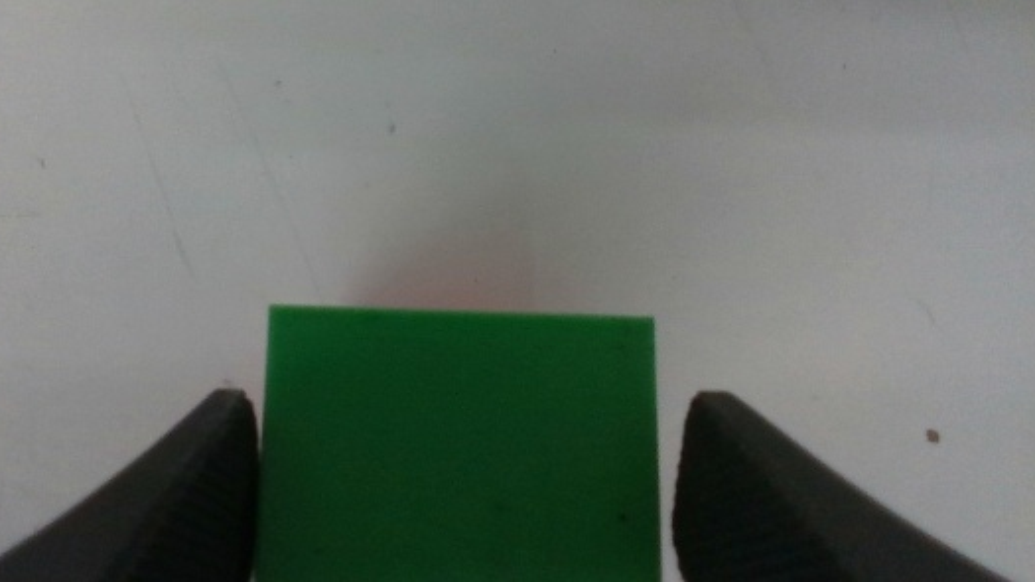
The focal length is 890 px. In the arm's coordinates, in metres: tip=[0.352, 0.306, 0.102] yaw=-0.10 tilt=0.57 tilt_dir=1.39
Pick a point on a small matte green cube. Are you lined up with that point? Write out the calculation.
Small matte green cube: pixel (462, 423)
Spot straight below the gripper: (466, 463)
Offset right in the picture ≈ -0.001 m
Offset up in the picture ≈ 0.005 m
Picture right, in the arm's axes = (cos(yaw), sin(yaw)) = (cos(-0.10), sin(-0.10)) = (0.995, -0.100)
Picture up, in the arm's axes = (-sin(yaw), cos(yaw)) = (0.100, 0.995)
Move = offset right * picture right + offset up * picture up = -0.001 * (0.995, -0.100) + 0.005 * (0.100, 0.995) = (0.000, 0.005) m
New position = tip + move = (0.352, 0.306) + (0.000, 0.005) = (0.352, 0.311) m
Length of the move = sqrt(0.000^2 + 0.005^2) = 0.005 m
Lined up (within 0.02 m)? 0.005 < 0.02, so yes
